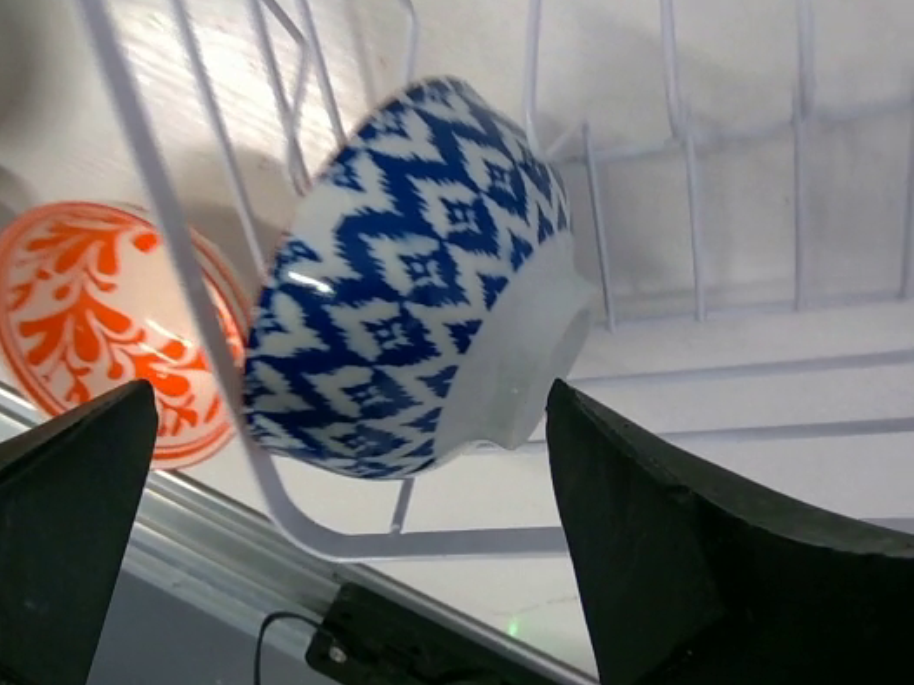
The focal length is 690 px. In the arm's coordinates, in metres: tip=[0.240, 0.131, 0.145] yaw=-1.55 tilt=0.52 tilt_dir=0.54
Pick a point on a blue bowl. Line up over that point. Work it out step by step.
Blue bowl: at (410, 284)
Going straight down, the gripper lands at: (350, 393)
Error right in the image ≈ 0.012 m
Error up in the image ≈ 0.025 m
Image right, in the arm's axes = (cos(yaw), sin(yaw)) = (cos(-1.55), sin(-1.55)) = (0.021, -1.000)
Image up, in the arm's axes = (-sin(yaw), cos(yaw)) = (1.000, 0.021)
Move = error right * image right + error up * image up = 0.012 * (0.021, -1.000) + 0.025 * (1.000, 0.021) = (0.025, -0.011) m
New position = tip + move = (0.240, 0.131) + (0.025, -0.011) = (0.265, 0.120) m
Length of the move = sqrt(0.025^2 + (-0.011)^2) = 0.027 m
Lined up before the move (within 0.02 m)? 0.027 >= 0.02, so no
